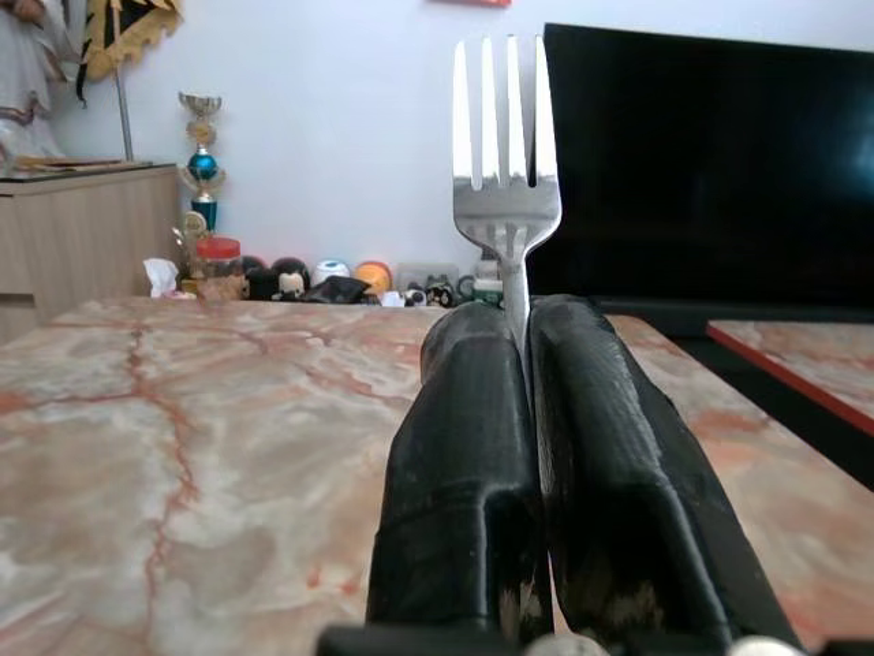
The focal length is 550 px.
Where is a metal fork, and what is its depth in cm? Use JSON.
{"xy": [508, 217], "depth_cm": 11.5}
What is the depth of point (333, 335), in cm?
75.7
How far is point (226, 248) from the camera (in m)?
1.23
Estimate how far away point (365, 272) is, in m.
1.40
